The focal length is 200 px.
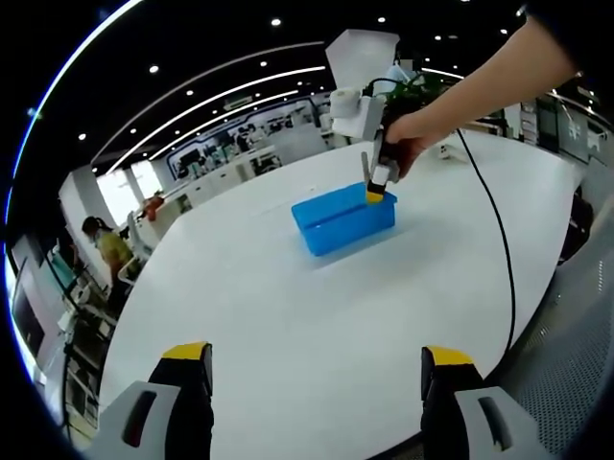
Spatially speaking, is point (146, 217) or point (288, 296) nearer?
point (288, 296)

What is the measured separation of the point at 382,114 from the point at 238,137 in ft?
18.233

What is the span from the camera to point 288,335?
0.743 ft

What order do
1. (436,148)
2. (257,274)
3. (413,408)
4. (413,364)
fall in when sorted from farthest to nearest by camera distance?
(436,148) → (257,274) → (413,364) → (413,408)

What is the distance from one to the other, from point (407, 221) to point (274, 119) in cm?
554.5

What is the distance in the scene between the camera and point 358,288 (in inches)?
10.11

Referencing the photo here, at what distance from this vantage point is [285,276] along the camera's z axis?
0.316m

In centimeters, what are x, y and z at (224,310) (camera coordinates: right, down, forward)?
(-14.6, 9.8, 28.7)

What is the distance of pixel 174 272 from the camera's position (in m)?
0.443

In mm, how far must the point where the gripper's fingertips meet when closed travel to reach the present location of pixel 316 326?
118

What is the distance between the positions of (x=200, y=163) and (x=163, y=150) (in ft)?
4.514

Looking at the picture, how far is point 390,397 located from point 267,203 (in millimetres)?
595

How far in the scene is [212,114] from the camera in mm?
3957

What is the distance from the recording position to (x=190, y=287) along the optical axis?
0.366 m

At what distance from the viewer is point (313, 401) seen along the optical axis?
155 mm

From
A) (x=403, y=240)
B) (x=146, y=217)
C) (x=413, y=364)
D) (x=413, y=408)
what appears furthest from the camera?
(x=146, y=217)

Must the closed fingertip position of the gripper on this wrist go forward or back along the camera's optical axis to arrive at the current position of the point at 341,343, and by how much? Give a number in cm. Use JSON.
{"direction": "forward", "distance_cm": 8.6}

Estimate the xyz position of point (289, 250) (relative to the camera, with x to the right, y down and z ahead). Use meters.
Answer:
(-0.052, 0.003, 0.372)

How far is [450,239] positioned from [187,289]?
1.665ft

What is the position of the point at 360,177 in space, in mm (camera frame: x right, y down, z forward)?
(131, -218, 583)

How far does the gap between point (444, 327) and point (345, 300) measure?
0.413 ft

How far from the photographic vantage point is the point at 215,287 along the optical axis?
34.0 centimetres

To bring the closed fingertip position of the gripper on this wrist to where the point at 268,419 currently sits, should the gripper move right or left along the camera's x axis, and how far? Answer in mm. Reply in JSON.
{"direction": "left", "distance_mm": 53}

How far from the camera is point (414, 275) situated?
0.803 feet

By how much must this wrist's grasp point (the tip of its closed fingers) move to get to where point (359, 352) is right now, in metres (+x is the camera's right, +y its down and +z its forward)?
(0.040, 0.048, 0.071)

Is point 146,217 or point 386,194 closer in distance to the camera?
point 386,194

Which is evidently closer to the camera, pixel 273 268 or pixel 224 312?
pixel 224 312
